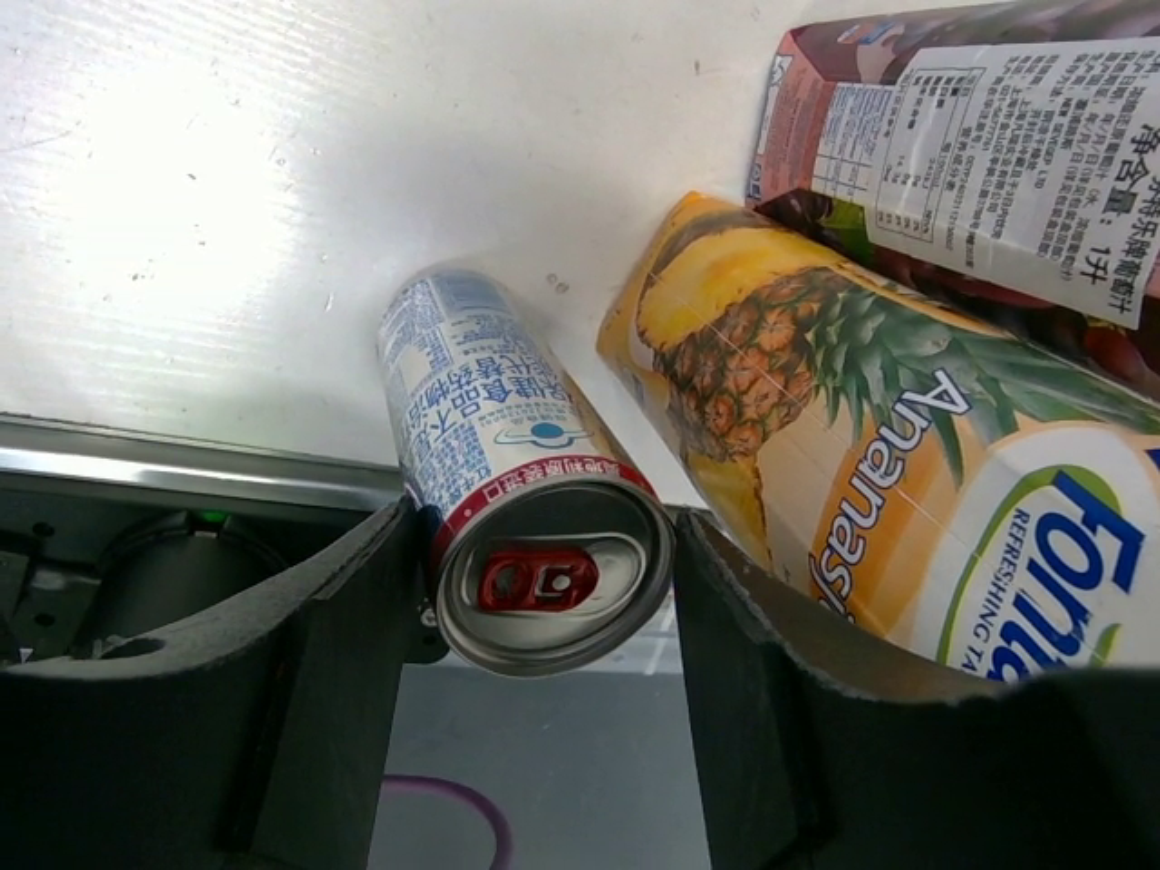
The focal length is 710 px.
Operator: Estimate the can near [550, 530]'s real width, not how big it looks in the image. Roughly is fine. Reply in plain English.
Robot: It measures about 45mm.
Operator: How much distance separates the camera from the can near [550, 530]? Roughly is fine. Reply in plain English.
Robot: 136mm, roughly.
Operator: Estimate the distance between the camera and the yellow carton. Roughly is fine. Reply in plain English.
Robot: That's 119mm.
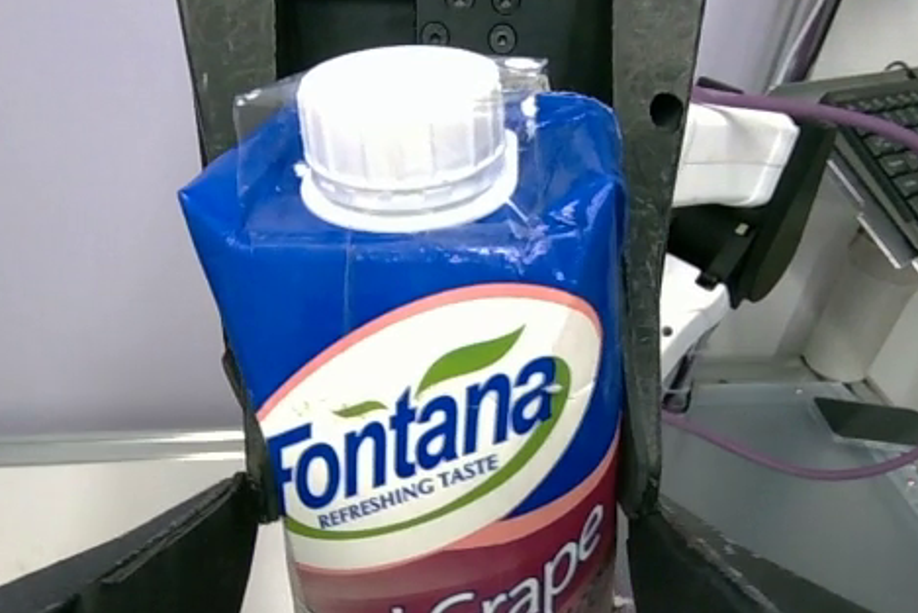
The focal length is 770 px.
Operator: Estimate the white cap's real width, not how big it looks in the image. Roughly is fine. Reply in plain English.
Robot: It measures about 29mm.
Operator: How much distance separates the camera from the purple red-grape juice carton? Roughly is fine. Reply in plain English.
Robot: 102mm, roughly.
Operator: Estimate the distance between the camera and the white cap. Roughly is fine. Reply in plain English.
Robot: That's 100mm.
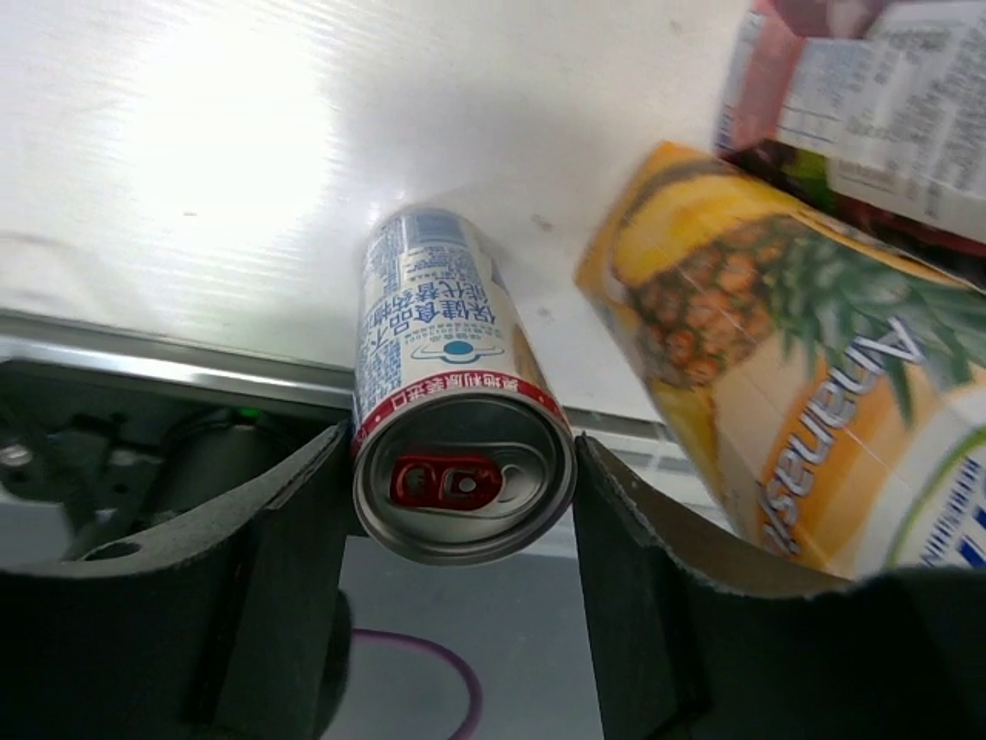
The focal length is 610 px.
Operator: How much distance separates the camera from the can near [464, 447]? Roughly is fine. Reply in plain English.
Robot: 131mm, roughly.
